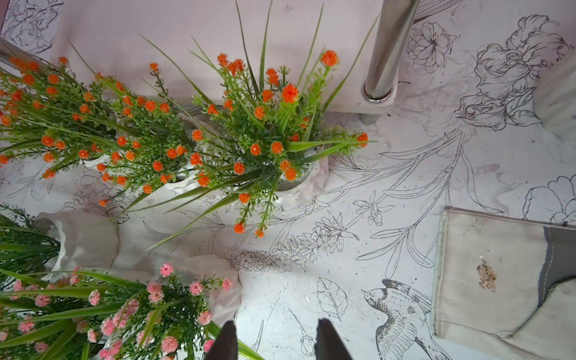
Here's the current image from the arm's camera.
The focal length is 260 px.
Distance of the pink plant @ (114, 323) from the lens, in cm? The camera is 18.5 cm from the pink plant @ (114, 323).
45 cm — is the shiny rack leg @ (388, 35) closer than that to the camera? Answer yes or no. Yes.
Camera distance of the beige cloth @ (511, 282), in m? 0.273 m.
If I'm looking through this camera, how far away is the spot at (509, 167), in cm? That's 29.8 cm.
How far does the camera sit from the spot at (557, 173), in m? 0.288 m, roughly.
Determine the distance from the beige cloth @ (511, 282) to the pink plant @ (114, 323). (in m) I get 0.370 m.
